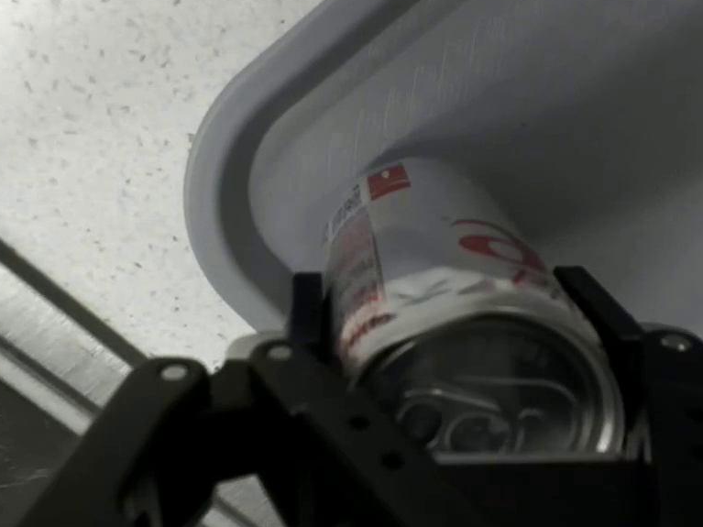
Using depth, how far is point [201, 194] from point [2, 435], in millimeters? -> Just about 296 mm.
From the camera's point of view, how much farther is point [177, 256] than point [179, 58], in millimeters? -> 31 mm farther.
Can you tell if point [201, 194] is more than 300 mm away from the camera? -> no
Give the depth of point [355, 443] relative to the camera. I need it in millimeters. -> The depth is 90 mm.
Okay, point [2, 435] versus point [400, 243]: which one's closer to the camera? -> Point [400, 243] is the nearer one.
